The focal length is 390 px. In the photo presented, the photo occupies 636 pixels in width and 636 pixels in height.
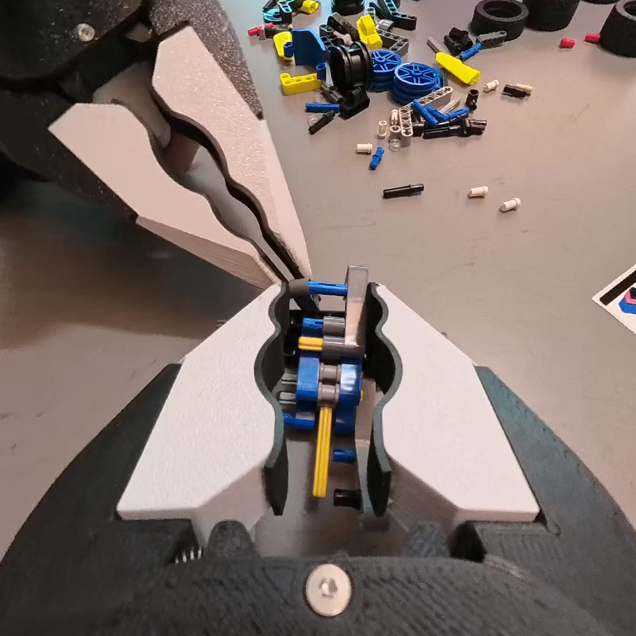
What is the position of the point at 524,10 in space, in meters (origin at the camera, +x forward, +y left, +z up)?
(0.309, -0.169, 0.248)

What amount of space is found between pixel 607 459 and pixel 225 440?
160 mm

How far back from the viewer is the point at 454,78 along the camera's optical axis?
0.291m

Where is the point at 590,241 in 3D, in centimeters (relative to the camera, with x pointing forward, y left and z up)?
(20.8, -15.2, 4.2)

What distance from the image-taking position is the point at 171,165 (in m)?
0.203

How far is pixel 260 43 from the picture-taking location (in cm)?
32.7

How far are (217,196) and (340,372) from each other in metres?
0.151

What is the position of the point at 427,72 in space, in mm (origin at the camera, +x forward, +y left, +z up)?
(271, -78, 173)

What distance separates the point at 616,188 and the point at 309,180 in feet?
0.607

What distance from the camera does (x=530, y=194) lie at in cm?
22.8

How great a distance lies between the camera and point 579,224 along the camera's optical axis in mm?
215

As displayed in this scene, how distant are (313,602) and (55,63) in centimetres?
17.2

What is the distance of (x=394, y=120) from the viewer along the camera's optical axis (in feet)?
0.862

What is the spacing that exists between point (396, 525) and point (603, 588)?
0.103 metres

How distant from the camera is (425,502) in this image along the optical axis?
0.065 m

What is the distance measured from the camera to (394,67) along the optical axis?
276 mm

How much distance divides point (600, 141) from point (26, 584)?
335 millimetres

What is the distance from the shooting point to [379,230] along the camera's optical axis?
21.9 centimetres
